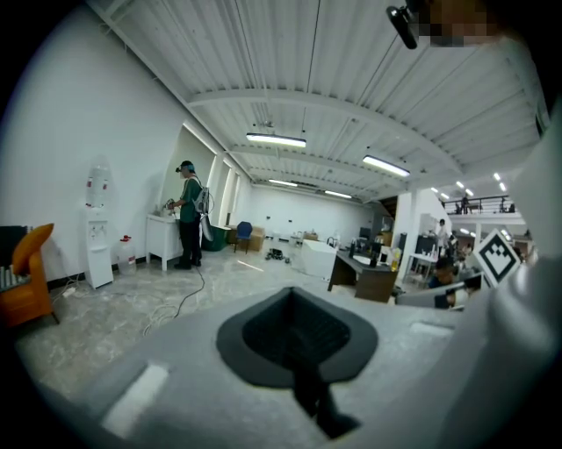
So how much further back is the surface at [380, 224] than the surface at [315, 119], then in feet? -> 7.9 ft
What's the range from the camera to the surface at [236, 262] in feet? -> 8.4 ft
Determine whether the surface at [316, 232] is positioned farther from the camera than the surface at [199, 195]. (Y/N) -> Y
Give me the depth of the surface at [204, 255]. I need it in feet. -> 8.1 ft
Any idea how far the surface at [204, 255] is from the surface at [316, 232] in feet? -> 11.2 ft
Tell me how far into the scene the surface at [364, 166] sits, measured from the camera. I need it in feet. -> 10.2 ft
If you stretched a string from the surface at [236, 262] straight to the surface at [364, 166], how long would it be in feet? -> 13.0 ft
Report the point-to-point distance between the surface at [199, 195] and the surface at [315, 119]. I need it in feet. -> 7.5 ft
